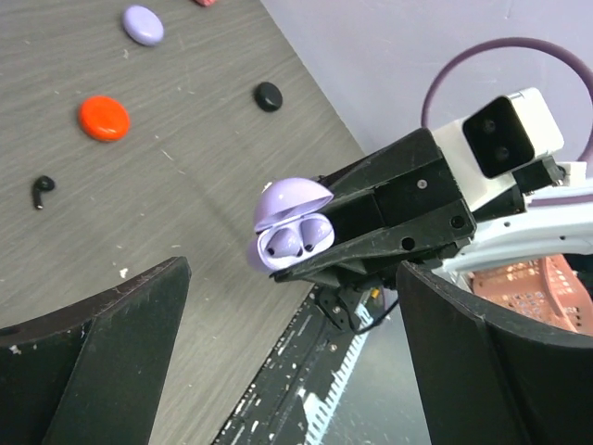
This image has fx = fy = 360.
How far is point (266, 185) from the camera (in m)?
0.532
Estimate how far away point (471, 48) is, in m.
0.597
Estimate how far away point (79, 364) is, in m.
0.075
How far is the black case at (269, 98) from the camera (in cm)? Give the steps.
Physical size: about 4.8 cm
Edges: (259, 83), (276, 109)
Apparent size = sqrt((276 - 259)^2 + (109 - 83)^2) = 31 px
Distance from the camera = focal length * physical size / apparent size = 360 * 4.8 / 31 = 55.7 cm
